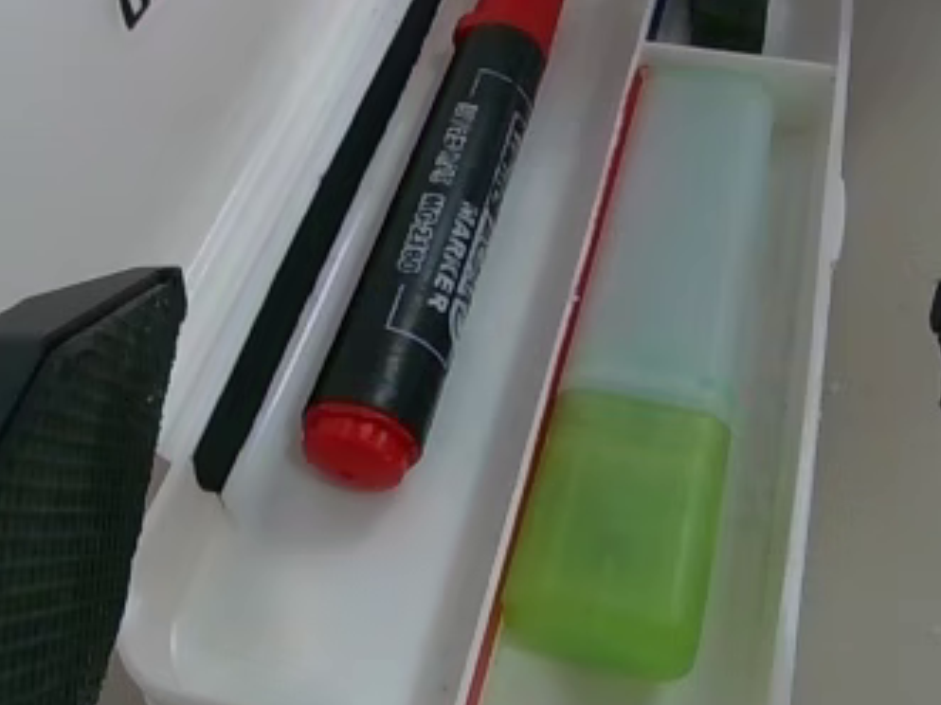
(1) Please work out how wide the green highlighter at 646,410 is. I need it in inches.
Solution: 1.1 inches
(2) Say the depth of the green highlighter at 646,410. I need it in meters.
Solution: 0.173 meters
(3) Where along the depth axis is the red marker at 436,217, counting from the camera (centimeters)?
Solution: 19.0 centimeters
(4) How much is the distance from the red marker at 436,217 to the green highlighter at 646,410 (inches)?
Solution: 1.9 inches
